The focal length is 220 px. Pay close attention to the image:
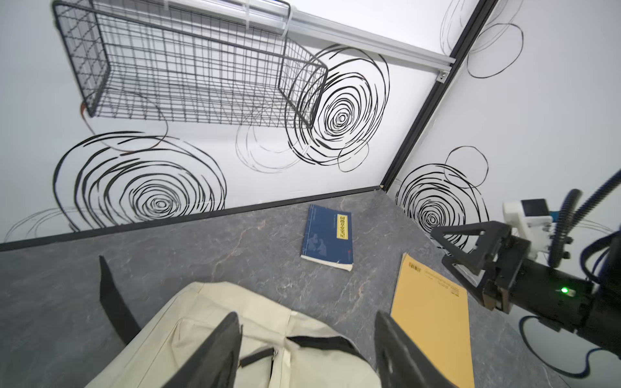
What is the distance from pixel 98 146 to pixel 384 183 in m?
0.850

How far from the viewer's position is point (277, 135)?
557 millimetres

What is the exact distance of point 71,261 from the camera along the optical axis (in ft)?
1.323

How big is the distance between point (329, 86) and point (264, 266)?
430mm

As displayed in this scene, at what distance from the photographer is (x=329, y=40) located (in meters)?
0.424

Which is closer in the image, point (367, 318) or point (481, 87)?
point (367, 318)

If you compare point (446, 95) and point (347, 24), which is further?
point (446, 95)

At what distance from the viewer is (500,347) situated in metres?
0.489

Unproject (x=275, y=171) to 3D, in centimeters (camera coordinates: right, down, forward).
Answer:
(-9.4, -6.6, 62.3)

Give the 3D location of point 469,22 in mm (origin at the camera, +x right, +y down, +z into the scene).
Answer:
(430, -434, 578)

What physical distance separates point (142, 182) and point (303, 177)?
40.8 cm

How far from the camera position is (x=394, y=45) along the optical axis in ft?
1.623

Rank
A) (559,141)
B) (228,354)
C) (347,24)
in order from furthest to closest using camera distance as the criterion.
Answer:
(559,141)
(347,24)
(228,354)

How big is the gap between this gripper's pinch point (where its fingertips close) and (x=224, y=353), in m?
0.035

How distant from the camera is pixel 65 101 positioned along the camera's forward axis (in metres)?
0.351

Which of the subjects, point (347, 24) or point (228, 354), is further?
point (347, 24)

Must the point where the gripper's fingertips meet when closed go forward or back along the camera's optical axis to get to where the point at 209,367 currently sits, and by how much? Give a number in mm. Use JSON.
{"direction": "back", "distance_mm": 30}

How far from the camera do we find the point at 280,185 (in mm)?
660

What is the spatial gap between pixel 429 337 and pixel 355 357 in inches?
9.21

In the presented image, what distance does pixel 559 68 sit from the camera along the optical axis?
46.9 centimetres

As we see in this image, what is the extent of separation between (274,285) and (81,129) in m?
0.443

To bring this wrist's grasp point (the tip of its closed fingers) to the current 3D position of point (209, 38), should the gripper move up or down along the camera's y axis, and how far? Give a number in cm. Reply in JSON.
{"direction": "up", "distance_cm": 26.6}

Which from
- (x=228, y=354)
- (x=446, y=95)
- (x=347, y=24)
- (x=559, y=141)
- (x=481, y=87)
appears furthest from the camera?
(x=446, y=95)

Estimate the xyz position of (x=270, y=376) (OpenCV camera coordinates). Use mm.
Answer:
(-55, 249, 321)

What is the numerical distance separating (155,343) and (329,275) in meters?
0.342

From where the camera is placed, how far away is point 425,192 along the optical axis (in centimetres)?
76.6

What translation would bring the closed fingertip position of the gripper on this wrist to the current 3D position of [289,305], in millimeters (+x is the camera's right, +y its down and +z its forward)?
(-38, 159, 350)
